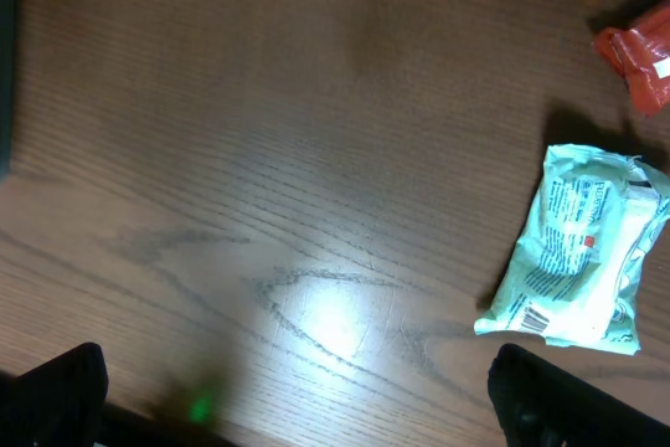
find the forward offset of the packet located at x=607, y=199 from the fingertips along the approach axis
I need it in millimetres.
Around 109 millimetres forward.
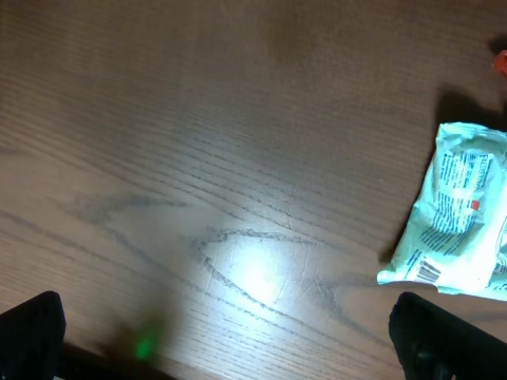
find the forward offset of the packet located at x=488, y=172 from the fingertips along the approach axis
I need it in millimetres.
Around 110 millimetres forward.
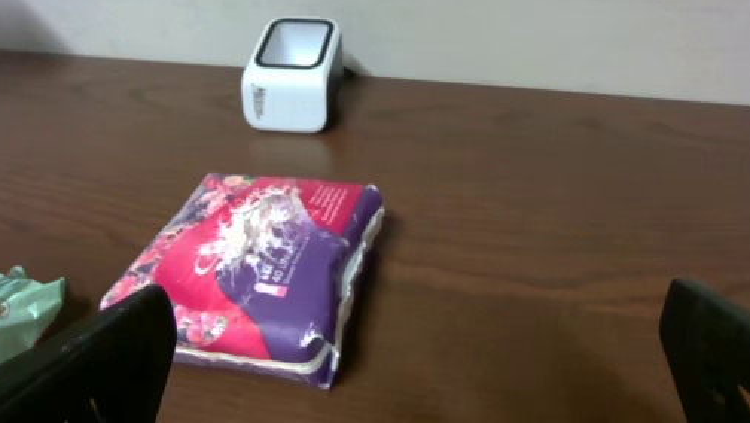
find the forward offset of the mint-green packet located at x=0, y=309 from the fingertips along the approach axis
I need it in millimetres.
Around 126 millimetres forward.
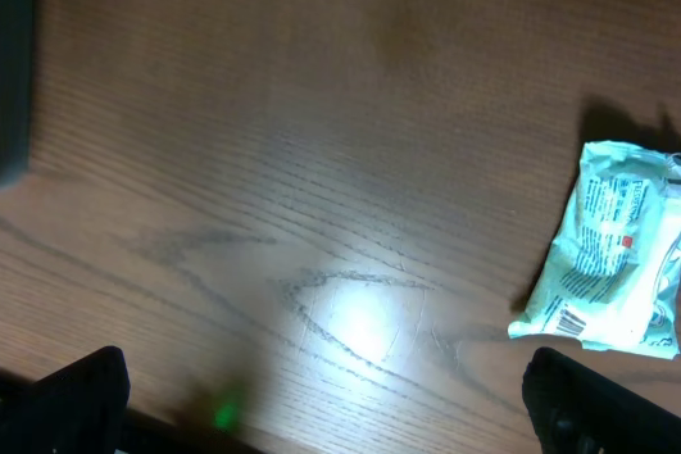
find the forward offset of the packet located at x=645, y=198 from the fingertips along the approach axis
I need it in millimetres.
Around 115 millimetres forward.
